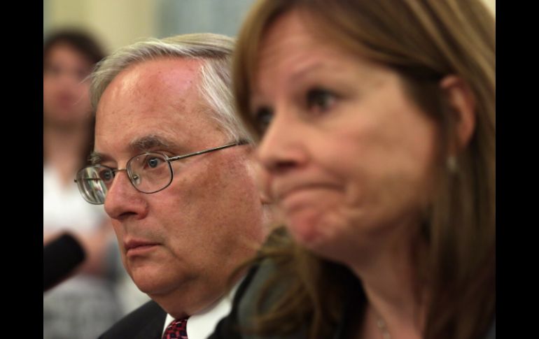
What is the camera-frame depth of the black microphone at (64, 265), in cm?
300.1
